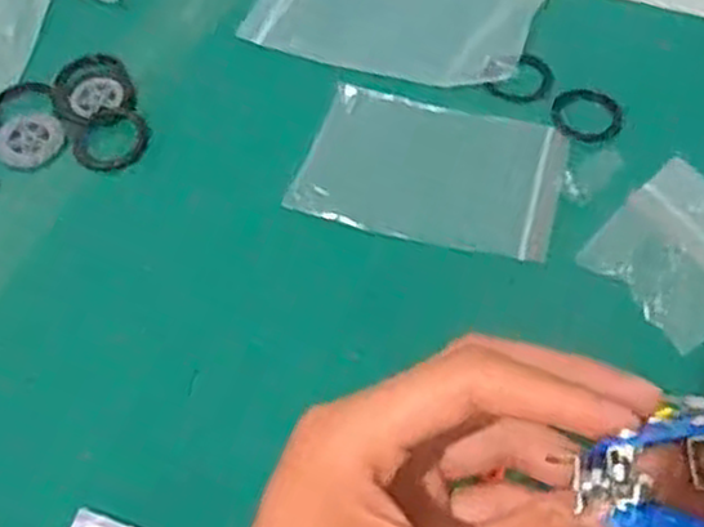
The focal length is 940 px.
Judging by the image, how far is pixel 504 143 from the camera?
48.0 cm

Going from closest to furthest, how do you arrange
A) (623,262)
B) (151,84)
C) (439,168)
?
(623,262), (439,168), (151,84)

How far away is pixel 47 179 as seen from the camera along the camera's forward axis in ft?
1.61

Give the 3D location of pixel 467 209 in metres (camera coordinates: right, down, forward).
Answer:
(0.057, -0.027, 0.460)

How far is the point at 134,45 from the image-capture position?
1.779ft

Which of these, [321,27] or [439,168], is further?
[321,27]

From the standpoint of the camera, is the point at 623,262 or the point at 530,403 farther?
the point at 623,262

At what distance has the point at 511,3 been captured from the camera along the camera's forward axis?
534 mm

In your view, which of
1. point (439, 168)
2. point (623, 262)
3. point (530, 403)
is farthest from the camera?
point (439, 168)

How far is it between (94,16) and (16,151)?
0.11 metres

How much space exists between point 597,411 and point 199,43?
35.4cm

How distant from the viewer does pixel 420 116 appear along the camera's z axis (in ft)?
1.61

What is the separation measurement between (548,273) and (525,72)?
130mm

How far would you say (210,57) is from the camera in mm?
530

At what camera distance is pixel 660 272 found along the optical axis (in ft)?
1.38

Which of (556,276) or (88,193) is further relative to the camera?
(88,193)

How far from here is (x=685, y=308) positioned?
40.9 cm

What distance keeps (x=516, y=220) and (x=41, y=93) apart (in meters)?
0.27

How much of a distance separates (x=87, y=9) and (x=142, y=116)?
104mm

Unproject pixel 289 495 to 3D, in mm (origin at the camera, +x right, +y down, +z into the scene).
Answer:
(-16, 63, 275)

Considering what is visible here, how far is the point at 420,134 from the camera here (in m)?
0.48

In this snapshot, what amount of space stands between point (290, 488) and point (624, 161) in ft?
0.88

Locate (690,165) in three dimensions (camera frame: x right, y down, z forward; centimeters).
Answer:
(16.8, -4.8, 45.4)
